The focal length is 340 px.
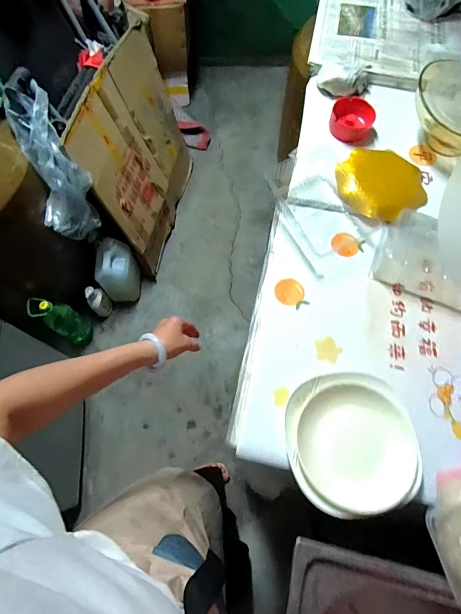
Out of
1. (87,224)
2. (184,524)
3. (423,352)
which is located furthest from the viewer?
(87,224)

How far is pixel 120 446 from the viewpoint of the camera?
3.946ft

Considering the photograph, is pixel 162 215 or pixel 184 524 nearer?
pixel 184 524

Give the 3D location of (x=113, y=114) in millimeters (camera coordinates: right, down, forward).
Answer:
(-389, -641, 1118)

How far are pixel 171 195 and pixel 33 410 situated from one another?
132.0 cm

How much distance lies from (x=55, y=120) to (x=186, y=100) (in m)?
1.068

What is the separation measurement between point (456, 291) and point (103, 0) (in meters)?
1.394

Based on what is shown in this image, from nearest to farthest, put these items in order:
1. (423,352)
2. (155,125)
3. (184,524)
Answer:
(184,524)
(423,352)
(155,125)

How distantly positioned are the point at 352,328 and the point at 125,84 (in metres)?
1.147

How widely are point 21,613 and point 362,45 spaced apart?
3.755ft

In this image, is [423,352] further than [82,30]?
No

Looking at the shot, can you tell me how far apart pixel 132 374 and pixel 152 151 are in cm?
87.2

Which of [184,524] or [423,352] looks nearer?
[184,524]

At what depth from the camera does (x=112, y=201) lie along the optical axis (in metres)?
1.100

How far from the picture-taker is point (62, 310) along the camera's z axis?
1.154 m

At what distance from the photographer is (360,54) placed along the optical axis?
836 mm

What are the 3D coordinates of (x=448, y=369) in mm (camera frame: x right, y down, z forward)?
(375, 107, 579)

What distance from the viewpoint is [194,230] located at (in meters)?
1.527

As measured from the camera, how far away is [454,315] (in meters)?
0.624

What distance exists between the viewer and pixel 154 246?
1377 mm

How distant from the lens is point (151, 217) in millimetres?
1326

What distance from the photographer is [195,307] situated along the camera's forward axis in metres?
1.404

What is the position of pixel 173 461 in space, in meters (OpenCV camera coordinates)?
(-0.202, 0.546, 1.184)
